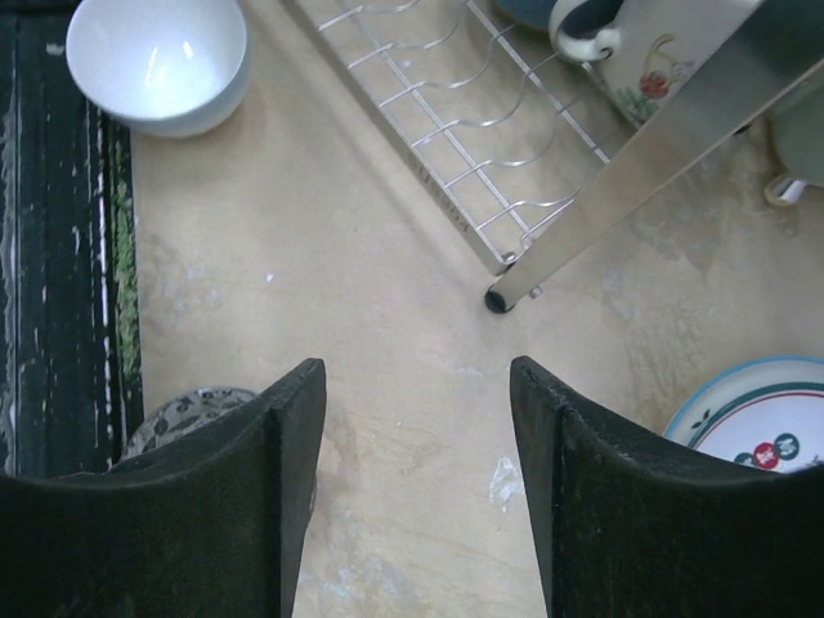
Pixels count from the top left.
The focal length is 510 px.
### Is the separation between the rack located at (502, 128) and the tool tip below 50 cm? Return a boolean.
true

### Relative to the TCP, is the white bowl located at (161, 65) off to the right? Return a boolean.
false

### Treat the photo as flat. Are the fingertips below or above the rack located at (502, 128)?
below

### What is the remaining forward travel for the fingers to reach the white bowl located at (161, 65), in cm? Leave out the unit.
31.4

